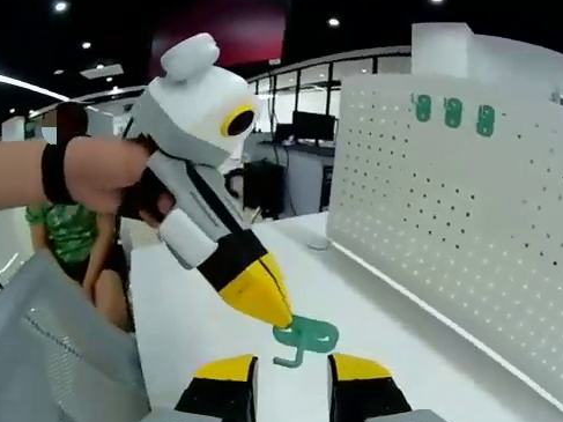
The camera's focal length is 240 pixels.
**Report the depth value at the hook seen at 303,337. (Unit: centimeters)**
14.4 centimetres.

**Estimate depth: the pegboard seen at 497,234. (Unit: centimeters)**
23.1 centimetres.

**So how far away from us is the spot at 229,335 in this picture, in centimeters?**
28.7 centimetres.

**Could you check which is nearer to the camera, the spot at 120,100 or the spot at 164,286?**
The spot at 164,286.

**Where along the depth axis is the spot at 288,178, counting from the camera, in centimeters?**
259.2 centimetres.

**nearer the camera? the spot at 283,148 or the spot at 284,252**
The spot at 284,252.

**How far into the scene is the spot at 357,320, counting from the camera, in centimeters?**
32.2 centimetres.

